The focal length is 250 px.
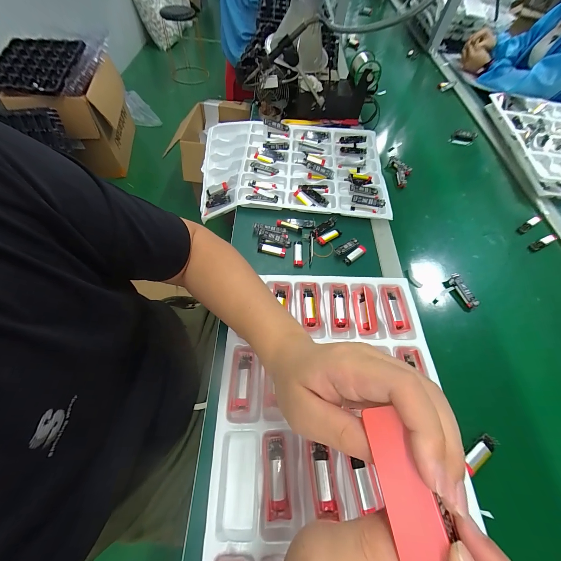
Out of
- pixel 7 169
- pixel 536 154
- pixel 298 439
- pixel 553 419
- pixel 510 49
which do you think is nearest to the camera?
pixel 7 169

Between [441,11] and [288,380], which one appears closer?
[288,380]

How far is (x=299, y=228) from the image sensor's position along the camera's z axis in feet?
1.680

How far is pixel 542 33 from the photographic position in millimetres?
1105

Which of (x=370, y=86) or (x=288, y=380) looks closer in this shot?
(x=288, y=380)

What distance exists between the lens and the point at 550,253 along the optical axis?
0.559 m

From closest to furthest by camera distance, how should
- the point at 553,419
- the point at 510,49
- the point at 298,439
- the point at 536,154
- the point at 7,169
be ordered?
the point at 7,169 < the point at 298,439 < the point at 553,419 < the point at 536,154 < the point at 510,49

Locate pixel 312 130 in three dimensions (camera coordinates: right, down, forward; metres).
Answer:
(0.089, -0.418, 0.693)

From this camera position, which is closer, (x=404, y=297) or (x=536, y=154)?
(x=404, y=297)

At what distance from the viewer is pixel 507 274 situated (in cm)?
52.8

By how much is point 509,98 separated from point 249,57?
36.08 inches

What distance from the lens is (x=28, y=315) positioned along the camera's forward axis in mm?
173

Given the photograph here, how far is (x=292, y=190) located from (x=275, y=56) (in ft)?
1.237

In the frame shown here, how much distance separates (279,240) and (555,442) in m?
0.593

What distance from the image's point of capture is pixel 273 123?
0.665 metres

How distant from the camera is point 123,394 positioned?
0.936ft

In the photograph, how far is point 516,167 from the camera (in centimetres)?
72.0

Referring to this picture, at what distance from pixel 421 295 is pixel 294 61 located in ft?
2.132

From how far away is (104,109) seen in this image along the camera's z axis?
173.6 centimetres

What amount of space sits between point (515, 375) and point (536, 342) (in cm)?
7.5

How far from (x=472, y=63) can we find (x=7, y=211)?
5.115 feet

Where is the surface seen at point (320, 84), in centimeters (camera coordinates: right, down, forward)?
(11.1, -54.0, 68.5)

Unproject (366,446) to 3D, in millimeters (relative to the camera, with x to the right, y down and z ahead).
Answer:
(48, 92, 137)
